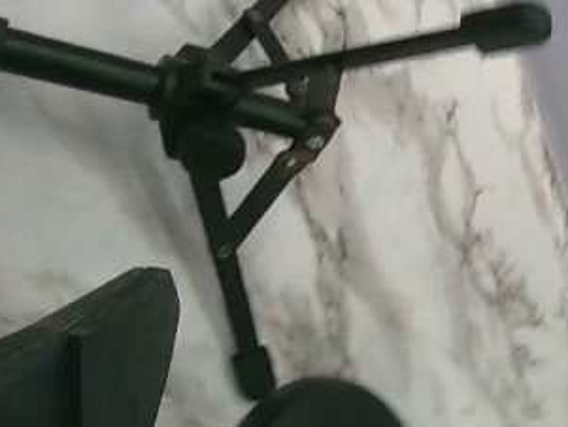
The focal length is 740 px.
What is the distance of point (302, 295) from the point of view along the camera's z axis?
0.34 metres

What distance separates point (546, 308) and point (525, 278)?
29 mm

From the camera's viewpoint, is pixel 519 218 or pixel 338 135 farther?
pixel 519 218

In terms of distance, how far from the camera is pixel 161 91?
24.8cm

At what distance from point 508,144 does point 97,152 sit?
0.862ft

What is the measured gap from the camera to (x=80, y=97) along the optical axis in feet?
0.93

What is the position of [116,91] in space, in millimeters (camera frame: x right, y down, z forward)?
(-53, -39, 248)

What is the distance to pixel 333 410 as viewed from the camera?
320 mm

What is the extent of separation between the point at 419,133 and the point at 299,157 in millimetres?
138

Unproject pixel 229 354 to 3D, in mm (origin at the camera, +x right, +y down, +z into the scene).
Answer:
(-21, 57, 309)

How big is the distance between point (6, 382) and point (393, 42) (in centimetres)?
14.2

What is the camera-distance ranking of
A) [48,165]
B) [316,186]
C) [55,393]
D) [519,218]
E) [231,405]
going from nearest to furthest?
[55,393], [48,165], [231,405], [316,186], [519,218]

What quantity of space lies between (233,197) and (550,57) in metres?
0.26

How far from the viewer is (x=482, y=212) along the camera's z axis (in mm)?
421

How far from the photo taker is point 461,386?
39.4 centimetres

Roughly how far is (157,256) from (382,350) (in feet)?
0.41

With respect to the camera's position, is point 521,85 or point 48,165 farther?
point 521,85

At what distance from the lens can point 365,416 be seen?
0.33 m

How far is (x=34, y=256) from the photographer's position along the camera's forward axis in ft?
0.88

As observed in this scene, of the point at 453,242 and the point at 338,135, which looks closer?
the point at 338,135

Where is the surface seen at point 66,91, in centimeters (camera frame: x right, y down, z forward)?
(-7.7, -4.4, 28.0)

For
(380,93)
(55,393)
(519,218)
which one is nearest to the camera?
(55,393)

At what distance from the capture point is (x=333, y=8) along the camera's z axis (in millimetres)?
366
